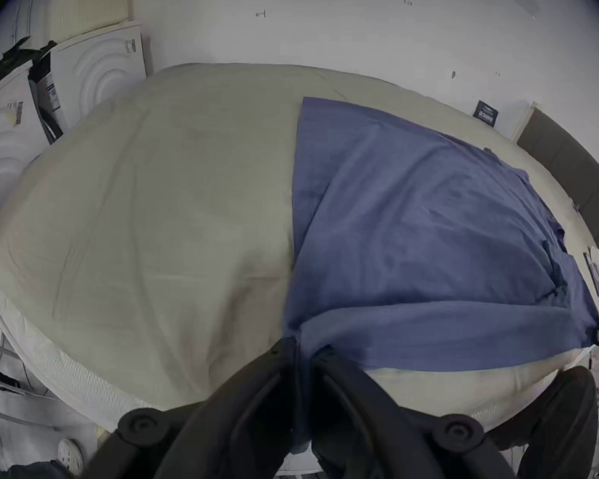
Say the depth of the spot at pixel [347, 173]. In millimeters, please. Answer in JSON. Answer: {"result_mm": 216}
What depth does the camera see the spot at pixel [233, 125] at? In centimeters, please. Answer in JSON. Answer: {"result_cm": 28.5}
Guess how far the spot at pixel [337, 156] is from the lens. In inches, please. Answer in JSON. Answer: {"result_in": 9.3}
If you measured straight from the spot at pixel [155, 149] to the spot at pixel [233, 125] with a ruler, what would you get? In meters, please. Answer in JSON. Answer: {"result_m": 0.118}
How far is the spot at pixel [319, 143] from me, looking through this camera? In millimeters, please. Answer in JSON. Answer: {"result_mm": 253}
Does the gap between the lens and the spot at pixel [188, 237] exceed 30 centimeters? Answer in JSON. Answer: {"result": false}
